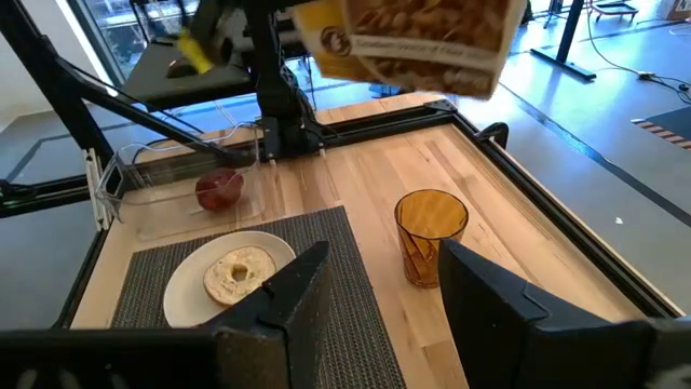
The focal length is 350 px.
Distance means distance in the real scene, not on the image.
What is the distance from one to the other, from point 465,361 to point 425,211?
399 mm

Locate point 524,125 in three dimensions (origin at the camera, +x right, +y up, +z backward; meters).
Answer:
(1.259, 0.502, -2.542)

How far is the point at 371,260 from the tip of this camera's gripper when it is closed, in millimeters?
429

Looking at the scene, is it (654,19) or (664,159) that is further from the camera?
(654,19)

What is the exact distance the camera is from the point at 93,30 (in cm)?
322.7

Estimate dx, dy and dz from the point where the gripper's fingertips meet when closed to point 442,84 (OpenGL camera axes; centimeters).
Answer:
(8.3, 13.2, -25.2)

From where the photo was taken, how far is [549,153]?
2.243m

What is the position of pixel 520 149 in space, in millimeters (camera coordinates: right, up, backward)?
(1124, 299, -2315)

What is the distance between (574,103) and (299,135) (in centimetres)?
279.5

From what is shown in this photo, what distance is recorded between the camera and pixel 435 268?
44.9 cm

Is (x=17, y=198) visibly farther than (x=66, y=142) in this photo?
No

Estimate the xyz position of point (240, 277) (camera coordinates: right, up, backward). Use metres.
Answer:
(-0.160, -0.118, -0.503)

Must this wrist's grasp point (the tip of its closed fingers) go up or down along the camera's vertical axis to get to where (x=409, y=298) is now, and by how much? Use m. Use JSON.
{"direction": "down", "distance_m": 0.122}

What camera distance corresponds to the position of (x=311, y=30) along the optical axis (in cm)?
36.9

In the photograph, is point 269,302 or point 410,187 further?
point 410,187

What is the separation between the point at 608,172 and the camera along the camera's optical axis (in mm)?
2053

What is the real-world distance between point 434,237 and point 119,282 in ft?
1.584

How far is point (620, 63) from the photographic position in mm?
3161

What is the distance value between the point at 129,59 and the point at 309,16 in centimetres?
406.0

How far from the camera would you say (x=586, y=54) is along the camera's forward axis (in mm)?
3416

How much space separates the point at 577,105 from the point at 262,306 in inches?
128.22

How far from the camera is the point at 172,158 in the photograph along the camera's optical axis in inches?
29.28

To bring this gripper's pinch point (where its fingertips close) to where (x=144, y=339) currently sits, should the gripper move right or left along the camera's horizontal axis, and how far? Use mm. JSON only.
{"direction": "left", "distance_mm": 32}

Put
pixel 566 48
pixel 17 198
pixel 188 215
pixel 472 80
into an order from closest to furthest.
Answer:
pixel 472 80 < pixel 188 215 < pixel 17 198 < pixel 566 48

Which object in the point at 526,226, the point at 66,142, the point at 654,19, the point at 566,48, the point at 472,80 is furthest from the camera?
the point at 654,19

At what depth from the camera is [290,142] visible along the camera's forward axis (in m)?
0.744

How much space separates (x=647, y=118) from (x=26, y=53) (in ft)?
10.648
